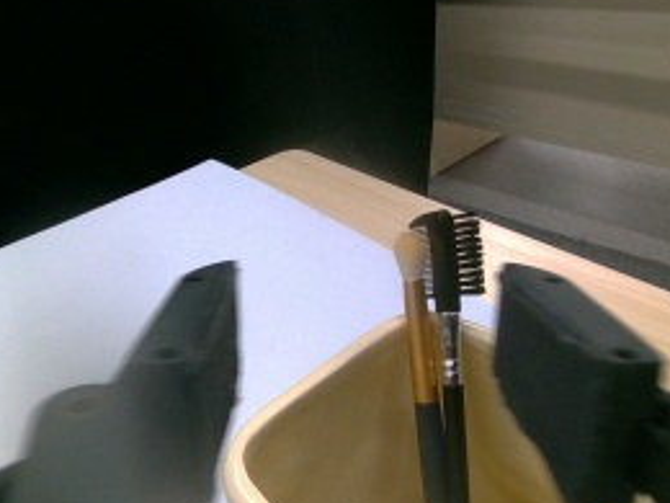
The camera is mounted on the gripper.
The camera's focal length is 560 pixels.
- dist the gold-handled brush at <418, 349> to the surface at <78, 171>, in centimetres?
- 73.2 cm
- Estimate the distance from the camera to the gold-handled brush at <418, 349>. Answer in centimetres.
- 15.8 cm
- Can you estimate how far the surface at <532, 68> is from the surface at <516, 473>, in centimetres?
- 140.8 cm
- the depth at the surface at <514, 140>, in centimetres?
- 203.3 cm
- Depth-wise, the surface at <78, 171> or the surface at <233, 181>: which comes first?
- The surface at <233, 181>
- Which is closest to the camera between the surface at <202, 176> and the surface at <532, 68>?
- The surface at <202, 176>
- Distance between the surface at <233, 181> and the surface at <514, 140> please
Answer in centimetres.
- 170.3 cm
